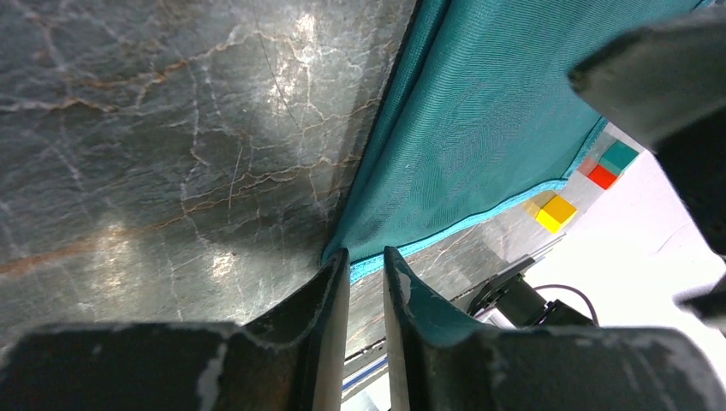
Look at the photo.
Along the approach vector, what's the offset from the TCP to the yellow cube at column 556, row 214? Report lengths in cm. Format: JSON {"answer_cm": 15.2}
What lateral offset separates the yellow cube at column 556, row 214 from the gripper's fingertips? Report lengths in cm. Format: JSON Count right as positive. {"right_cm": 19.5}
